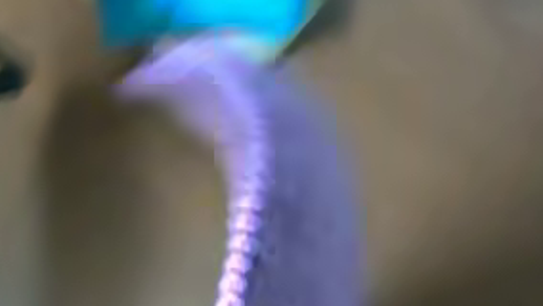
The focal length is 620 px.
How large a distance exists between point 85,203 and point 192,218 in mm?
78

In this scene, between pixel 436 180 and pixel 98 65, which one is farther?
pixel 98 65

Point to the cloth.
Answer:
(283, 222)

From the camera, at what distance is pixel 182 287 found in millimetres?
385

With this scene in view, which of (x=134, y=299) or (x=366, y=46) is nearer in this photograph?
(x=134, y=299)

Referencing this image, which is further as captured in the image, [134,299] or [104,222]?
[104,222]

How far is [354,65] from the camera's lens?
44.3 cm

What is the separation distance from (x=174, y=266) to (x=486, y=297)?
18.7 centimetres

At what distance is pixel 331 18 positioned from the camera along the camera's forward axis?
0.463 m

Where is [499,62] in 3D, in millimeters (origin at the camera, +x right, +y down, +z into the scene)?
(150, -60, 432)

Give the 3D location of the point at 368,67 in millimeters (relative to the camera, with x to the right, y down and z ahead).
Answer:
(65, -58, 441)

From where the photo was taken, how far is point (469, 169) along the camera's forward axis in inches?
15.79

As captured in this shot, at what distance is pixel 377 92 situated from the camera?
43.1cm

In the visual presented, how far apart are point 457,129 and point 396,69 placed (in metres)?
0.059

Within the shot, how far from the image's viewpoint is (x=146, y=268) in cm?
39.3

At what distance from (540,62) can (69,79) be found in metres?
0.332

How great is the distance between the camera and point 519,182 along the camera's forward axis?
0.394 m

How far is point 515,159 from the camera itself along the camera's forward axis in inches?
15.77
